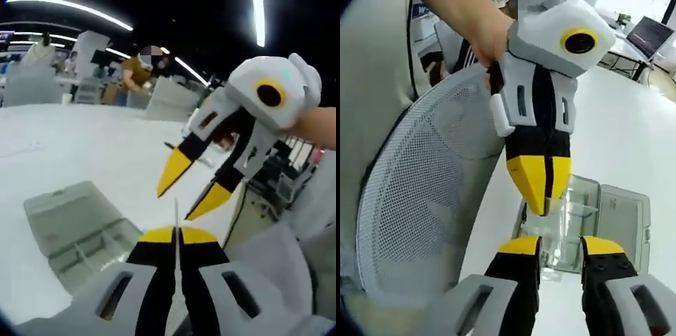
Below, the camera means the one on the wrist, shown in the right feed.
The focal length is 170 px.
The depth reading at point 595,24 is 7.1 centimetres.
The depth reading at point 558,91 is 13.5 centimetres.
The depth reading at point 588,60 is 10.5 centimetres.
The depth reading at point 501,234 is 27.4 centimetres.
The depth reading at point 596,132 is 37.5 centimetres.
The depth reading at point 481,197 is 34.3 centimetres.
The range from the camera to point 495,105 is 11.8 centimetres.
